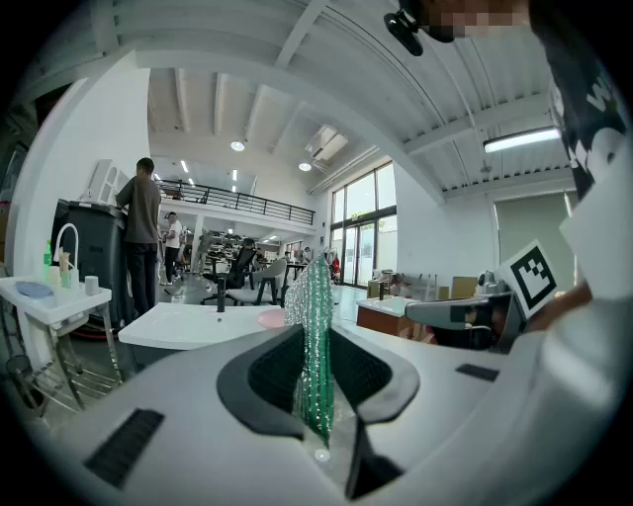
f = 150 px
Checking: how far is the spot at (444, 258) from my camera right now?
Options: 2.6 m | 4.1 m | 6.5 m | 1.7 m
2.6 m

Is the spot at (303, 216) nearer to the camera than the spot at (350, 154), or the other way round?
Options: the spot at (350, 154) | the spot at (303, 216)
the spot at (350, 154)

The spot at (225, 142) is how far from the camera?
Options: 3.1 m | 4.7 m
4.7 m

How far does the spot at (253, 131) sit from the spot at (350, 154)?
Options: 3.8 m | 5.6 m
3.8 m

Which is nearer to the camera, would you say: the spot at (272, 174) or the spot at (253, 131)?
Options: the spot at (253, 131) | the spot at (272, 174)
the spot at (253, 131)

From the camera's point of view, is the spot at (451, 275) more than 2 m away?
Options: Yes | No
Yes

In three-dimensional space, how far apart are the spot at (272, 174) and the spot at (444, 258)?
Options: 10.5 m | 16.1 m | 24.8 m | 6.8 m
6.8 m

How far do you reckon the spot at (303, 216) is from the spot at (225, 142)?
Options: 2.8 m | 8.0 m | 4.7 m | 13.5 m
4.7 m

